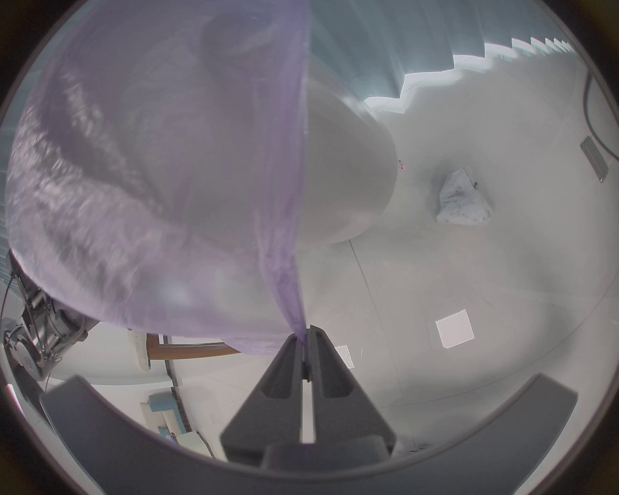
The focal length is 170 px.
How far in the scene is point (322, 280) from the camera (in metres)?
0.477

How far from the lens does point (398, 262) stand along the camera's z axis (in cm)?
35.5

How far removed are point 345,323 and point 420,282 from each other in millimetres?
213

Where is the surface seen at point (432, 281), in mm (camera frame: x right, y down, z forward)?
(262, 70, 300)

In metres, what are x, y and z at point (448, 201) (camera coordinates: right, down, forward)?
(0.279, -0.093, 0.264)

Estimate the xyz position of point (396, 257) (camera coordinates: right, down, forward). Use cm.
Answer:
(20.3, 2.1, 35.9)

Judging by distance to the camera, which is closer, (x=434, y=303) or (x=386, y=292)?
(x=434, y=303)

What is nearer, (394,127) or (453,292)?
(453,292)

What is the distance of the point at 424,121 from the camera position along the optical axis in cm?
33.5

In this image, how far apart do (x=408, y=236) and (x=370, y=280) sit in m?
0.138

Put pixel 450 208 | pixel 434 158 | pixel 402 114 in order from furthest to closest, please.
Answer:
1. pixel 402 114
2. pixel 434 158
3. pixel 450 208

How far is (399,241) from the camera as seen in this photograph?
360mm

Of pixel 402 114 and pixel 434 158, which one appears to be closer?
pixel 434 158

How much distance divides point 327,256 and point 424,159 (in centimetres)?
36.8

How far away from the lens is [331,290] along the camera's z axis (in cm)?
45.1

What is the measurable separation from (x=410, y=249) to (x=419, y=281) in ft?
0.246

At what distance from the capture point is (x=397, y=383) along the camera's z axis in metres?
0.292

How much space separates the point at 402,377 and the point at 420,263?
0.875ft

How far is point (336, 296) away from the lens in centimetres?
44.0

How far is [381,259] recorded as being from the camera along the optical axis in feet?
1.248

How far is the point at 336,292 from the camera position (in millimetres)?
443

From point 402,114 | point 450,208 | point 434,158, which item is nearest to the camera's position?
point 450,208

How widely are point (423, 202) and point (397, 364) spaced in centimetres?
37.8
